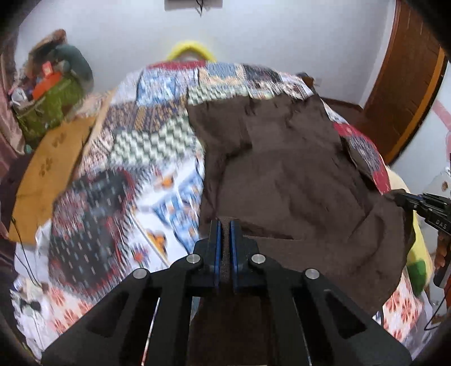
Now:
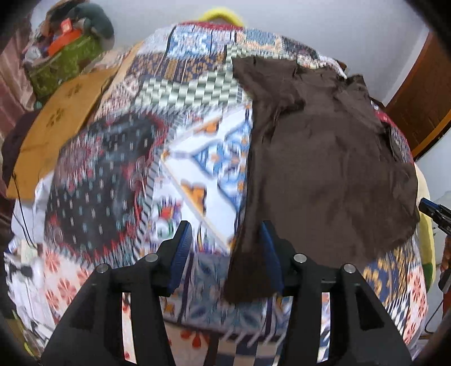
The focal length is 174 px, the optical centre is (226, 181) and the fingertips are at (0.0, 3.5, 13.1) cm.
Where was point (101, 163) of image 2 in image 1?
[87, 218]
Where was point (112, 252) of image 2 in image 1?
[103, 288]
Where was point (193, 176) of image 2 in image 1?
[155, 226]
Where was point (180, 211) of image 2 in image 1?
[147, 254]
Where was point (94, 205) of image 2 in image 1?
[85, 251]
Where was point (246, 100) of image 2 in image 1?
[199, 149]
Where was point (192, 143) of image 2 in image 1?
[154, 197]
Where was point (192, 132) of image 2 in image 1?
[153, 187]
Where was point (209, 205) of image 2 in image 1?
[168, 249]
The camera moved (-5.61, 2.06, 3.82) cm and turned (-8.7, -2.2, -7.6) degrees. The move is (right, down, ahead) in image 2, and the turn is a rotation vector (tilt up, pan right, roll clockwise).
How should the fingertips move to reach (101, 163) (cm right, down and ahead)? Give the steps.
Match in image 1: (87, 218)
Lens distortion: too large to triangulate
Estimated depth ≈ 18.8 cm
Right of the camera ≈ -16.8 cm
Down from the camera ≈ -2.4 cm
Offset = (right, down, depth) - fingertips = (-16.8, -2.4, 18.8) - (0.0, 3.5, 13.1) = (-16.8, -5.9, 5.7) cm
Between the fingers? no
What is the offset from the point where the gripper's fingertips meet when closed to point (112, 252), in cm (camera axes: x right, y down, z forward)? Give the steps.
Match in image 1: (103, 288)
Lens distortion: too large to triangulate
Estimated depth ≈ 15.0 cm
Right of the camera ≈ -12.7 cm
Down from the camera ≈ 7.9 cm
Offset = (right, down, depth) - fingertips = (-12.7, 7.9, 15.0) - (0.0, 3.5, 13.1) = (-12.7, 4.4, 1.9) cm
Between the fingers? no
